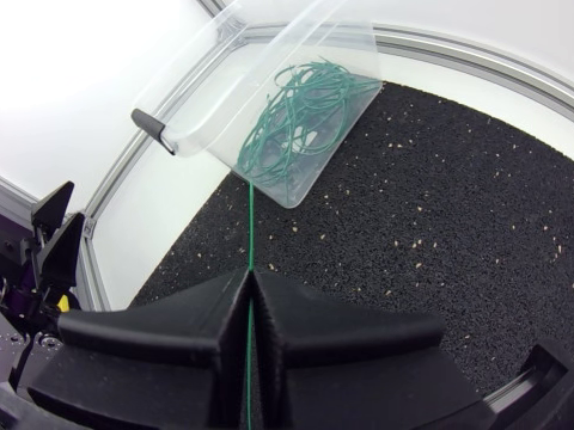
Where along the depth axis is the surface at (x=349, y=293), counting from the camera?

0.255 m

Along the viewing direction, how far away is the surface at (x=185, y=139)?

0.171 m

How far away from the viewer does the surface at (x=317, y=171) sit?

0.317 m

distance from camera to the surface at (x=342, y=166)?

0.318 m

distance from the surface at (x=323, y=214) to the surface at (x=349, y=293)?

0.094 m

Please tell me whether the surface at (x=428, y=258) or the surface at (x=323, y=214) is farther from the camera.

the surface at (x=323, y=214)

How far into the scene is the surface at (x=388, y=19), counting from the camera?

0.350 m

